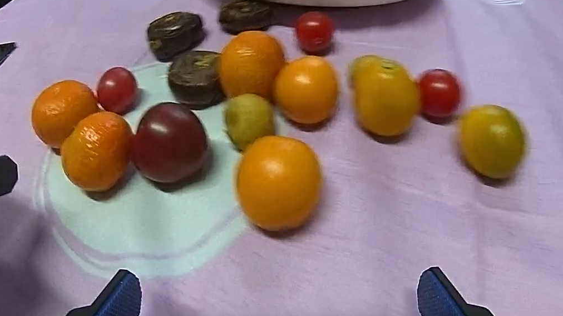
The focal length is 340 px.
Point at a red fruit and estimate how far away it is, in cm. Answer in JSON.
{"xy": [172, 139], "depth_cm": 15.2}
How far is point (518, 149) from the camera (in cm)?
14.2
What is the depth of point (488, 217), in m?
0.148
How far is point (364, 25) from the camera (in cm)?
25.7
